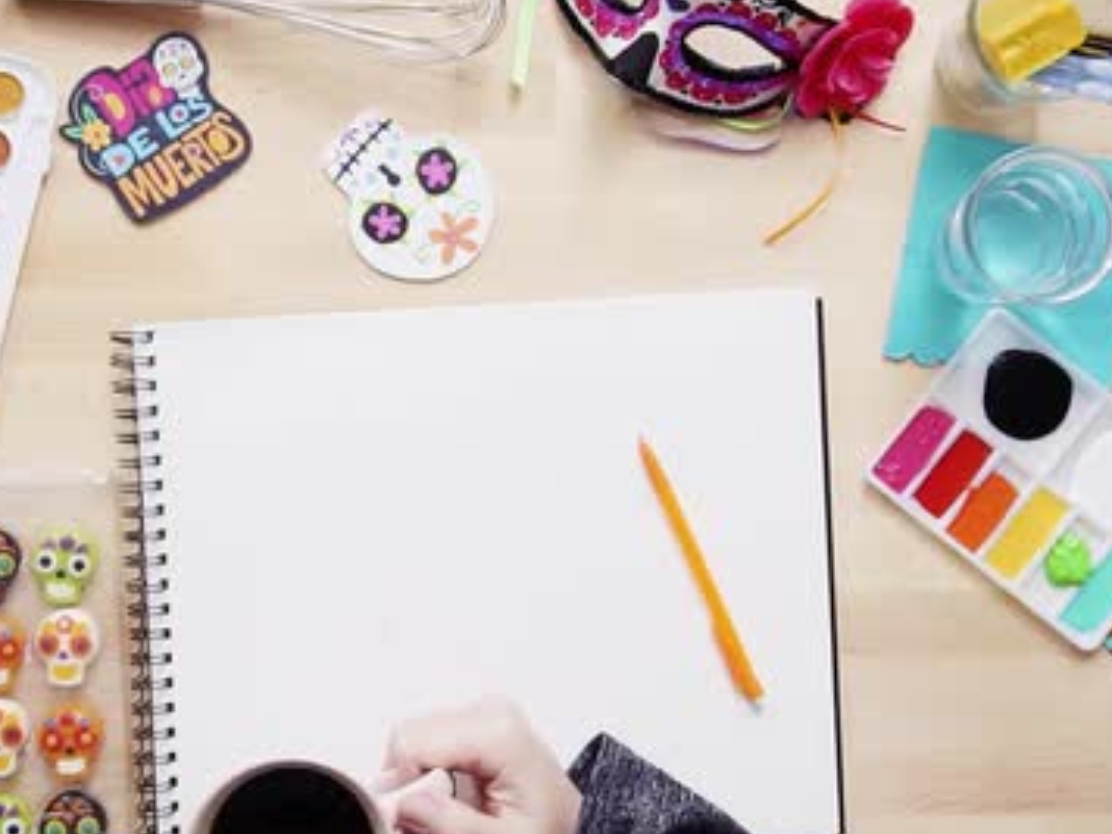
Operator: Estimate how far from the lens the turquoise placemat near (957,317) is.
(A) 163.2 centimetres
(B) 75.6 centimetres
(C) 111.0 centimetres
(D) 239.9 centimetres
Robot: (C) 111.0 centimetres
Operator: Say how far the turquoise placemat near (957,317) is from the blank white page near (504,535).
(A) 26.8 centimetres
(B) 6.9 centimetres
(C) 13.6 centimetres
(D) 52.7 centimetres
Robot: (A) 26.8 centimetres
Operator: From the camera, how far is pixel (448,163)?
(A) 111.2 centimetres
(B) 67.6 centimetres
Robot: (A) 111.2 centimetres
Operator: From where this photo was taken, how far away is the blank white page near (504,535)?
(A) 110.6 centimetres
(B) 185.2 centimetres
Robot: (A) 110.6 centimetres
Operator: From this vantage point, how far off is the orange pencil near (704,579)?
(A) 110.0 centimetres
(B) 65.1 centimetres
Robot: (A) 110.0 centimetres
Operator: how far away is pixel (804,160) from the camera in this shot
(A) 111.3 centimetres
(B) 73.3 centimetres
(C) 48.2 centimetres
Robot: (A) 111.3 centimetres
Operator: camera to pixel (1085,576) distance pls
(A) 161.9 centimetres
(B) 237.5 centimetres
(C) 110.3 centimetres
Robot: (C) 110.3 centimetres
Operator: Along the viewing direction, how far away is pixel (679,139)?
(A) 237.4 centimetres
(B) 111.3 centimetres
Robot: (B) 111.3 centimetres
